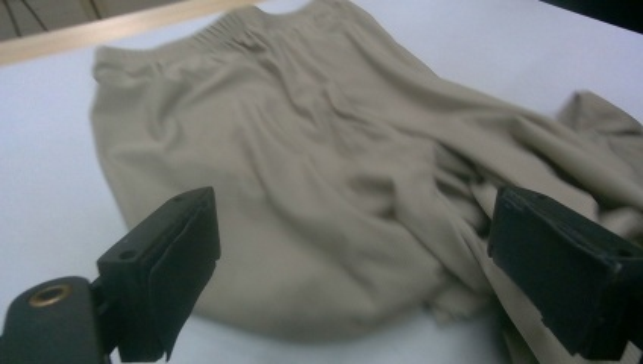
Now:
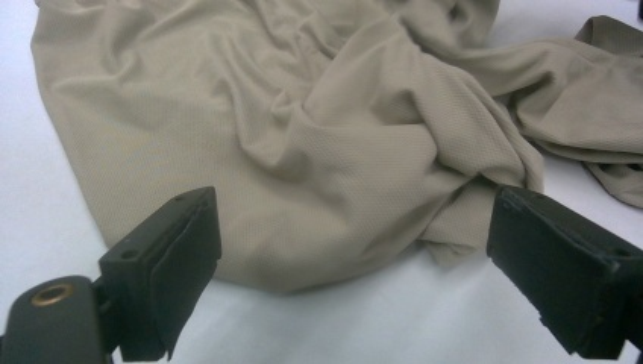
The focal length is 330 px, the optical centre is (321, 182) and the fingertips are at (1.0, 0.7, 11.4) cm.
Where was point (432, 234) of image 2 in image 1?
[437, 300]
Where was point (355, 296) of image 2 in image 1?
[371, 349]
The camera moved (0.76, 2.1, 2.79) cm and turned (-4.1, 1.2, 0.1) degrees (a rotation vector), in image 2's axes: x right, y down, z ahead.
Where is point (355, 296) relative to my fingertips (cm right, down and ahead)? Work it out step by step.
Same point in image 1: (371, 349)
Lens distortion: small
Corrected for the turn = (371, 349) rotated by (4.1, -1.2, -0.1) degrees = (363, 320)
Shift in y = 320 - 296 = 24 px
Pixels from centre = 320 - 182 = 138 px
Depth = (focal length * move down - pixels from centre * move ahead) / shift = (330 * 2.1 - 138 * 2.79) / 24 = (693 - 385.02) / 24 = 307.98 / 24 = 12.8 cm
Right of the camera = (x - centre x) * depth / focal length = (355 - 321) * 12.8 / 330 = 1.3 cm
Down from the camera = (y - centre y) * depth / focal length = (296 - 182) * 12.8 / 330 = 4.4 cm
From the fingertips = (right, down, depth) - fingertips = (1.3, 4.4, 12.8) - (1.0, 0.7, 11.4) = (0.3, 3.7, 1.4) cm
Would closing now pinch that exact spot? no
